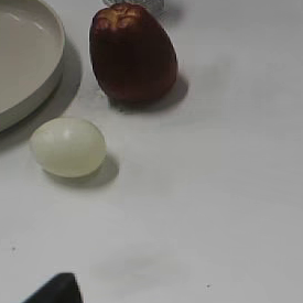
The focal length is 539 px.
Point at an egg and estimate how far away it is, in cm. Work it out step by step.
Pixel: (67, 147)
Edges: (29, 147), (106, 147)
Size in the image = 106 - 29 = 77 px
Real size ≈ 5.3 cm
Depth = focal length × real size / size in the image = 539 × 5.3 / 77 = 37.1 cm
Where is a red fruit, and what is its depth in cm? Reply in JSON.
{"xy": [134, 52], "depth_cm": 40.8}
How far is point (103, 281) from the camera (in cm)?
36.3
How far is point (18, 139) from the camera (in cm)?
44.4
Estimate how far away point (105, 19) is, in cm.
39.8
